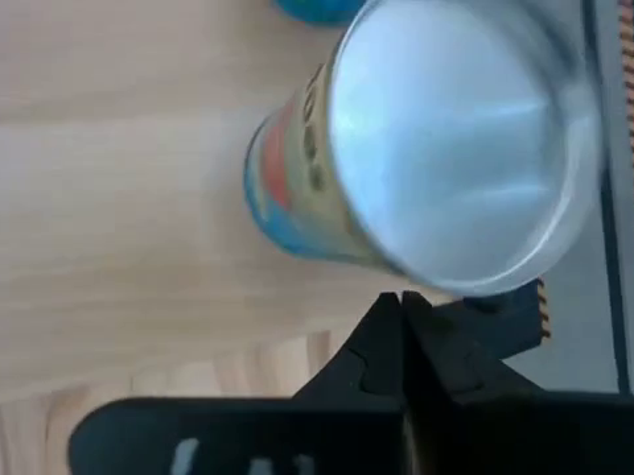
Report the depth value at pixel <126, 226>. Measure in inches.

5.8

What's the depth of pixel <262, 95> in this frame? Measure in inches.

6.3

Depth reading at pixel <69, 428>? Measure in inches.

5.9

Less than 10 in between the lens and pixel <36, 420>? Write 1 for yes and 0 for no.

1

Camera-to-pixel <78, 418> range? Measure in inches.

5.9

